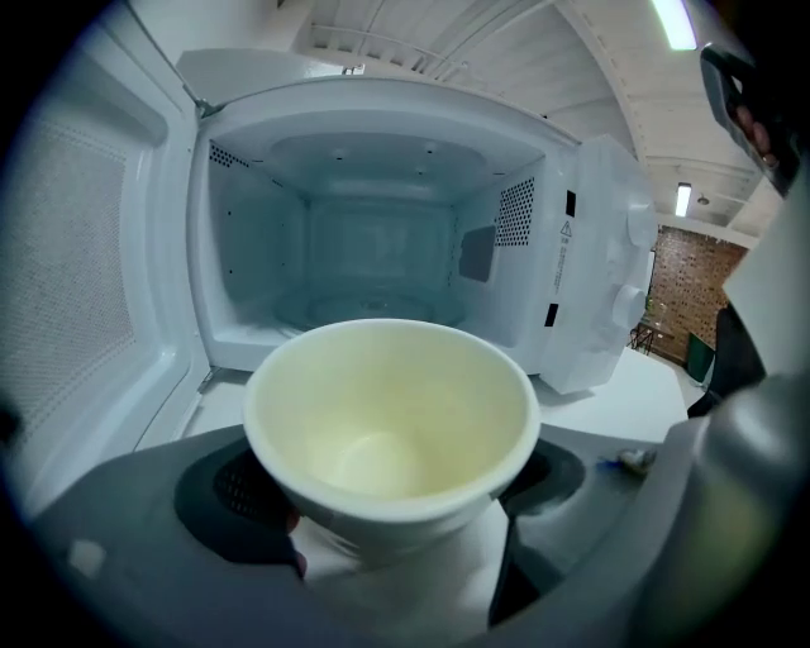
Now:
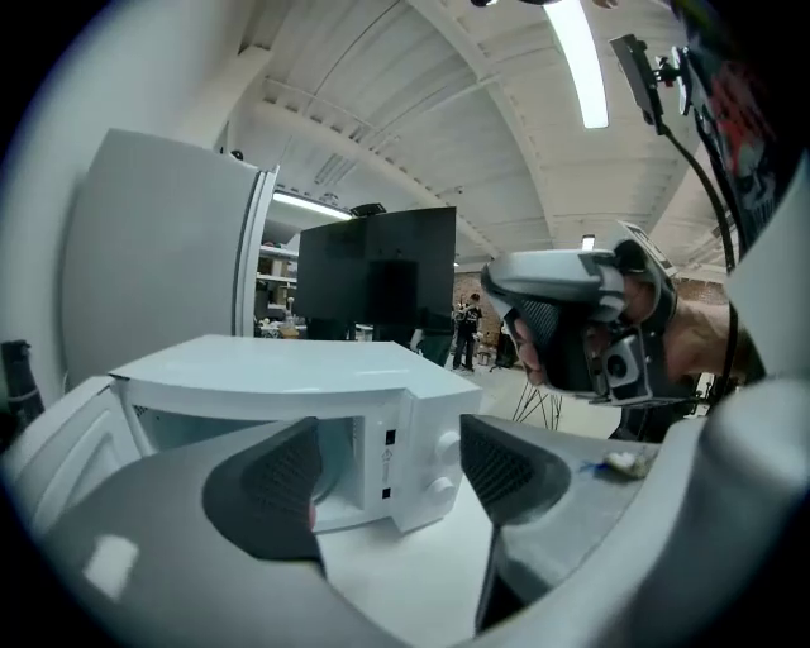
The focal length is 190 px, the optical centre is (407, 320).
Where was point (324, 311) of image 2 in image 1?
hidden
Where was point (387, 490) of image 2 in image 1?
[554, 308]
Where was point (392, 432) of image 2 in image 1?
[573, 196]
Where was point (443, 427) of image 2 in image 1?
[630, 194]
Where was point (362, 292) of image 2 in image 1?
hidden
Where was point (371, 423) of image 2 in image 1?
[552, 170]
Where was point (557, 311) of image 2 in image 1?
moved
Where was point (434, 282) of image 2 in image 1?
hidden
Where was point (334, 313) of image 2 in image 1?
hidden
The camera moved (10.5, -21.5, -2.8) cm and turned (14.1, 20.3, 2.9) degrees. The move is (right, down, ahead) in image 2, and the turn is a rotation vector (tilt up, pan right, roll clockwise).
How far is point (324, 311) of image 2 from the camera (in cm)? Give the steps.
Same point in image 1: hidden, so can't triangulate
Depth by eye ≈ 137.3 cm
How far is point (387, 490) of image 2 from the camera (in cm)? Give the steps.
Same point in image 1: (554, 308)
Lens distortion: too large to triangulate
Depth by eye ≈ 21.5 cm
